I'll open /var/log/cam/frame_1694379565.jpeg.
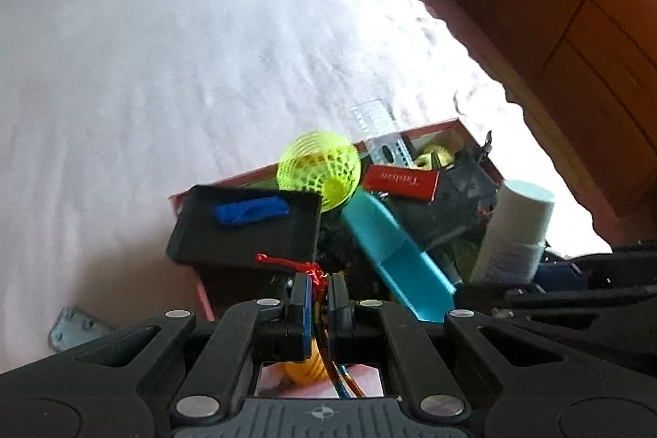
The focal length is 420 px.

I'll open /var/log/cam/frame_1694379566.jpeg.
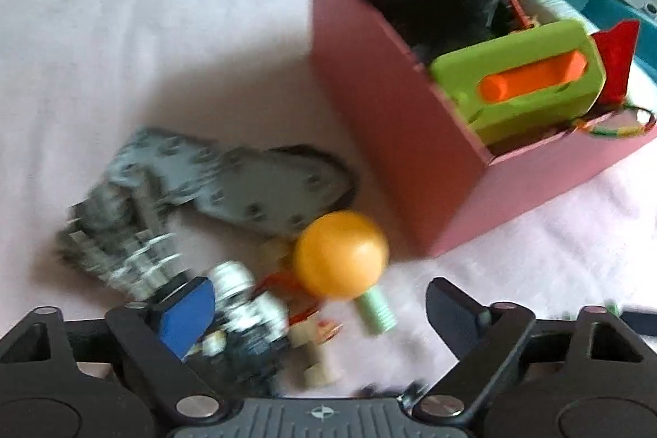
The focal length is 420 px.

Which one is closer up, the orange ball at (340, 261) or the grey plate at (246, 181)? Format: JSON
{"estimate": "orange ball"}
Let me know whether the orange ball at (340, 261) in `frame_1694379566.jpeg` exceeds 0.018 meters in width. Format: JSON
{"estimate": true}
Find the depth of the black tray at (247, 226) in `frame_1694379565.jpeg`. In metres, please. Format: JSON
{"estimate_m": 0.273}
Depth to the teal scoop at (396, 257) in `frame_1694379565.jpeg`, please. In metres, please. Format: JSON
{"estimate_m": 0.284}
